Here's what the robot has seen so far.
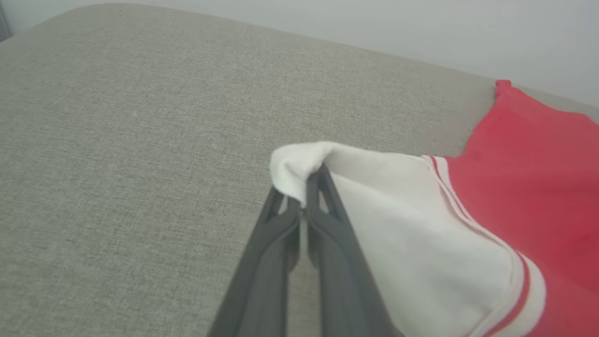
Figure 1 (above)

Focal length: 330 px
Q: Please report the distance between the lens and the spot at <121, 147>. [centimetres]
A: Roughly 22.8 centimetres from the viewpoint.
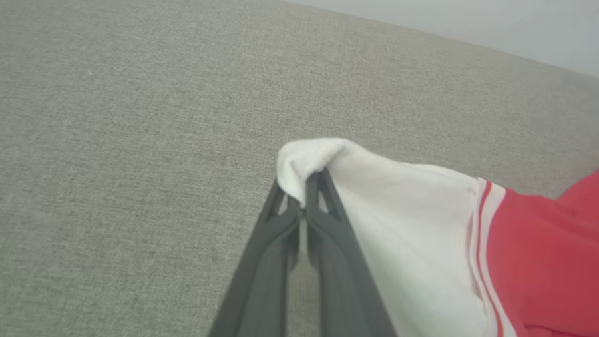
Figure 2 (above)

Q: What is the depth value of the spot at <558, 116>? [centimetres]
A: Roughly 32.6 centimetres from the viewpoint.
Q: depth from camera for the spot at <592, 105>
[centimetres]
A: 36.1 centimetres.
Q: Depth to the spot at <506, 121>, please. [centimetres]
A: 29.9 centimetres, roughly.
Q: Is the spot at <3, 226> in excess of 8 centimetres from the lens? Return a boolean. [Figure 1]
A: true
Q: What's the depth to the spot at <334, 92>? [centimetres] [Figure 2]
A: Roughly 28.0 centimetres from the viewpoint.
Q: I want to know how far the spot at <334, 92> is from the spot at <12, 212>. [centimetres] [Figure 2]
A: About 22.7 centimetres.
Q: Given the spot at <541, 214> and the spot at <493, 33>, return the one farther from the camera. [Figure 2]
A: Probably the spot at <493, 33>.
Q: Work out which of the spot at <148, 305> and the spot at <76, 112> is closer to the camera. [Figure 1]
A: Pretty sure it's the spot at <148, 305>.
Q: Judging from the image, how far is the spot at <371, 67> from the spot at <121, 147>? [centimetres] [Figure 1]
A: Roughly 29.0 centimetres in a straight line.
